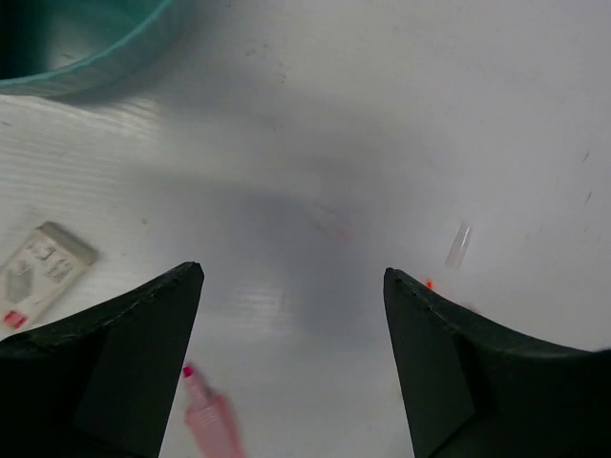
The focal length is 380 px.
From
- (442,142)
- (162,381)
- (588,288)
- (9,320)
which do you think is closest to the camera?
(162,381)

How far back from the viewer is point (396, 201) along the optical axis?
25.7cm

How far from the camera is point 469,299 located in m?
0.303

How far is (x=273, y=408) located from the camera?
0.907 ft

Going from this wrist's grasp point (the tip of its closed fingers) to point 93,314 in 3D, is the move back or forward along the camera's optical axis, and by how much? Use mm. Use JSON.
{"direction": "back", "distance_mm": 59}

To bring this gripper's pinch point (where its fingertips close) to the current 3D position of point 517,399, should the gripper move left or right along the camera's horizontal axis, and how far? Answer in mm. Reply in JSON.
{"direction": "right", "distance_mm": 38}

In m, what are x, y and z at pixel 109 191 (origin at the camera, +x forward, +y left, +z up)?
(0.202, 0.107, 0.022)

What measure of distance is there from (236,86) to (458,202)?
0.174 meters

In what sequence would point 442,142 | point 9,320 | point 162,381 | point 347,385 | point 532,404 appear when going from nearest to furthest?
point 532,404 < point 162,381 < point 9,320 < point 442,142 < point 347,385

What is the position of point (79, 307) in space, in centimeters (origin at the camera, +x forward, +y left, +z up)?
(21.5, 13.1, -4.4)

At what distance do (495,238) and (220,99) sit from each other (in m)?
0.227

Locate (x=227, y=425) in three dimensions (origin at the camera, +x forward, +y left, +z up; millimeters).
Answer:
(264, 55, -137)

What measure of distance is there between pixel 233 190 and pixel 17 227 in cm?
11.4

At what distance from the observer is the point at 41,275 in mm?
190

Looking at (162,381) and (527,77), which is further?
(527,77)

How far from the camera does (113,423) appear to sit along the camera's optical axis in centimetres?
8.4

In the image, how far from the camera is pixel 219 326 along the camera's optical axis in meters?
0.245

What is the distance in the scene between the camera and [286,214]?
9.30 inches

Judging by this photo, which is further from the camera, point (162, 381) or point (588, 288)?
point (588, 288)

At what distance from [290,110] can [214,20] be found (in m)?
0.061

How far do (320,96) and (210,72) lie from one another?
0.064m

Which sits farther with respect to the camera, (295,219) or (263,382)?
(263,382)

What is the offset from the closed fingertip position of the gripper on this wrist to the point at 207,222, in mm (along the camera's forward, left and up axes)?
(74, 52, 22)

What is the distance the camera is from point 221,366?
0.832 feet

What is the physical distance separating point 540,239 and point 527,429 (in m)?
0.298

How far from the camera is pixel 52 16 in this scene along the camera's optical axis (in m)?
0.172

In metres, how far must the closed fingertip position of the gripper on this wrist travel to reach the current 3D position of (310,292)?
0.111
